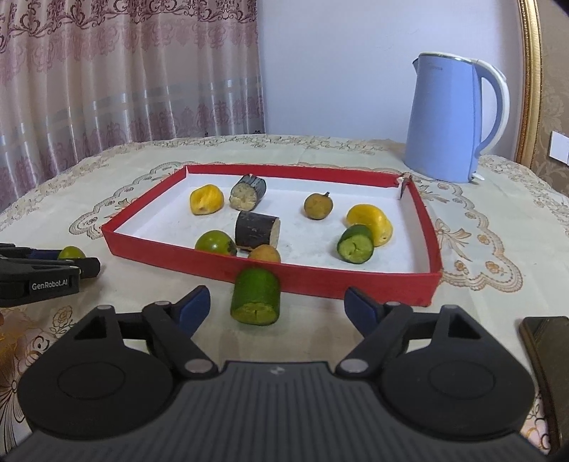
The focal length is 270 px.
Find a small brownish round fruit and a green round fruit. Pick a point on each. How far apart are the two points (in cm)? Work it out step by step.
Small brownish round fruit: pixel (265, 252), depth ≈ 21.0 cm
Green round fruit: pixel (214, 241), depth ≈ 21.3 cm
Offset in the image plane ≈ 4.3 cm
Depth offset = 21.3 − 21.0 = 0.3 cm
Total distance = √(offset in the image plane² + depth offset²) = √(4.3² + 0.3²) = 4.3 cm
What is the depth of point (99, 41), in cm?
66.5
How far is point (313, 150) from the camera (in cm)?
53.5
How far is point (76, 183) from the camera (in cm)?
47.3
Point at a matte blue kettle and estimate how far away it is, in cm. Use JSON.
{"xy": [445, 146], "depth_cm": 38.1}
